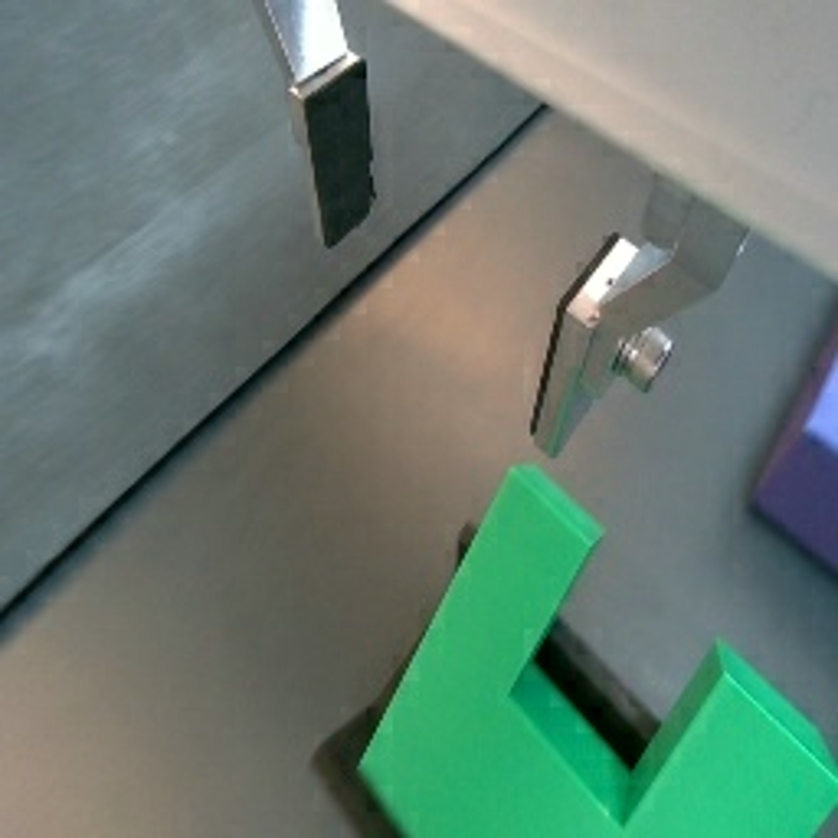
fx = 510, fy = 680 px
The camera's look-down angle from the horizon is 56°.
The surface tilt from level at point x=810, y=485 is 90°.
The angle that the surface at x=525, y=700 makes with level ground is 49°.
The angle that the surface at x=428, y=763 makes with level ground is 40°.
